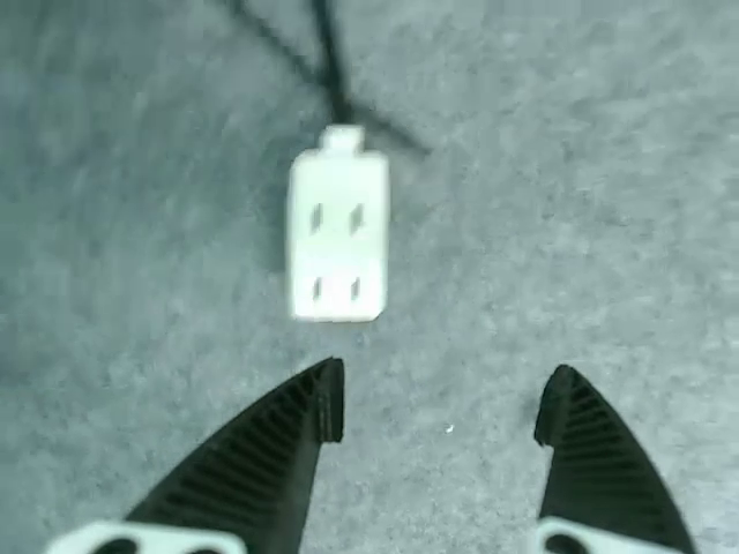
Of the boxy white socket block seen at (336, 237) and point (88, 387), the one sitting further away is point (88, 387).
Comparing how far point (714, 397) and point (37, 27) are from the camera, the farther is point (714, 397).
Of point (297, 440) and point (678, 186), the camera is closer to point (297, 440).
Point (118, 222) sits 17.4 centimetres from the camera.
